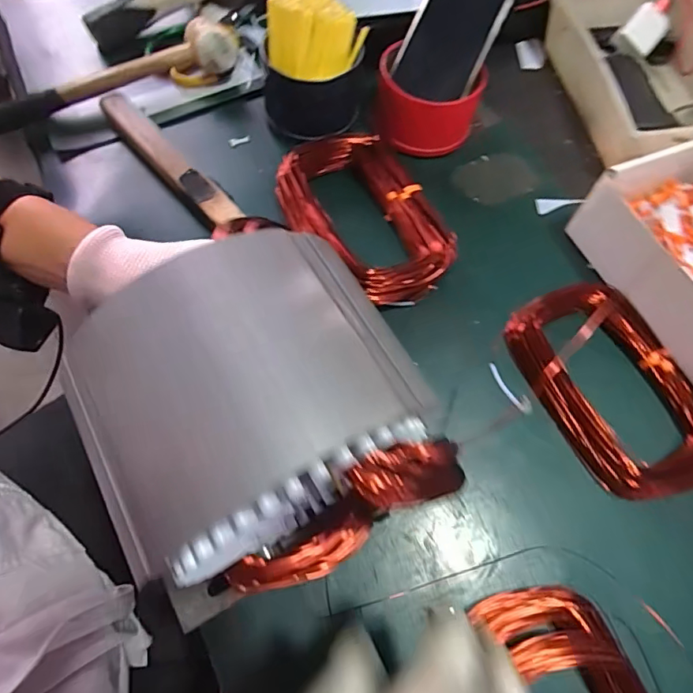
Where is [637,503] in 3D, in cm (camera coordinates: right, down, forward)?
(21.5, 11.4, 37.0)

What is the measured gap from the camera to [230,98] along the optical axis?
1.714ft

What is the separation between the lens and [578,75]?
53.6 cm

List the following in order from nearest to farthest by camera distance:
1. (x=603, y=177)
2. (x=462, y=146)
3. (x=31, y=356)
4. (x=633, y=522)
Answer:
(x=633, y=522)
(x=603, y=177)
(x=462, y=146)
(x=31, y=356)

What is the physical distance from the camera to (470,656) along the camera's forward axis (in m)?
0.192

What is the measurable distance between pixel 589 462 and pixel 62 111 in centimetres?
59.1

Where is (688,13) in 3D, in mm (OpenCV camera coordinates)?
(389, -380, 537)

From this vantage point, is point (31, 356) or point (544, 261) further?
point (31, 356)

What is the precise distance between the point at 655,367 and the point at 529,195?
0.669 ft

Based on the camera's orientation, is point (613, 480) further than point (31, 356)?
No

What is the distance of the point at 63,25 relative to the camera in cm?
59.1

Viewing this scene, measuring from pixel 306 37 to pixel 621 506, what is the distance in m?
0.486

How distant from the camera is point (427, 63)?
0.479 meters

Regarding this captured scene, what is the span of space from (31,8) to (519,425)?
0.737m

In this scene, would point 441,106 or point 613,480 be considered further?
point 441,106

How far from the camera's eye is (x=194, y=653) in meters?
0.418

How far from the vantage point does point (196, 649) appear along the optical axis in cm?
42.1

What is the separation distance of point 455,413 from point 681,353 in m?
0.190

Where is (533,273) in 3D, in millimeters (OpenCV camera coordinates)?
(173, -69, 450)

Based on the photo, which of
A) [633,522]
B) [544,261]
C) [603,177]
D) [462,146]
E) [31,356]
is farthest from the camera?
[31,356]

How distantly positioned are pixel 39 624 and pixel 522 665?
11.34 inches

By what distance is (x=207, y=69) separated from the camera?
20.03 inches

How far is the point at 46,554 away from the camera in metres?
0.340
